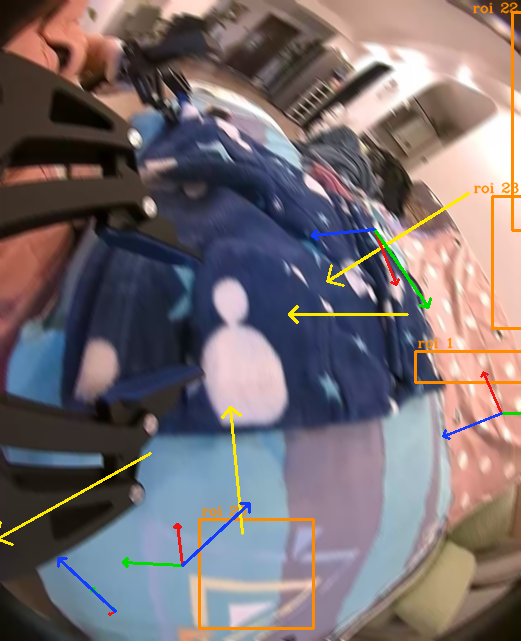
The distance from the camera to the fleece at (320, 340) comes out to 0.21m.
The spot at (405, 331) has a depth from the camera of 0.35m.
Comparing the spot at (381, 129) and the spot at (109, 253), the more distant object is the spot at (381, 129).
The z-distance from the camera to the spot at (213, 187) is 0.20m.
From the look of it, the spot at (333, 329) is 0.24m from the camera.
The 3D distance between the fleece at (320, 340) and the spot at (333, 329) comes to 0.03m.
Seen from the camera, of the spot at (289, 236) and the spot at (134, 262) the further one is the spot at (289, 236).
